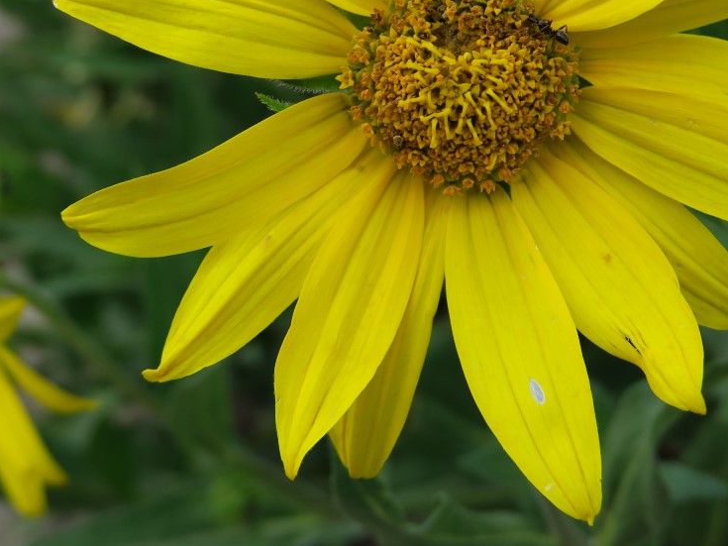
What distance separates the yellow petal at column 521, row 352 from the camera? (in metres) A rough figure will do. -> 0.17 m
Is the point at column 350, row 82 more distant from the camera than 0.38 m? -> no
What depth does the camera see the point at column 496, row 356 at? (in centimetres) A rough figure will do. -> 17 cm
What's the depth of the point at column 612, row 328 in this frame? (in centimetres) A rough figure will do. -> 17 cm
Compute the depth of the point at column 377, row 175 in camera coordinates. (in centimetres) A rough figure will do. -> 18 cm
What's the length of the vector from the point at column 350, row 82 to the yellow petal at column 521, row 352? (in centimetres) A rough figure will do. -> 3 cm
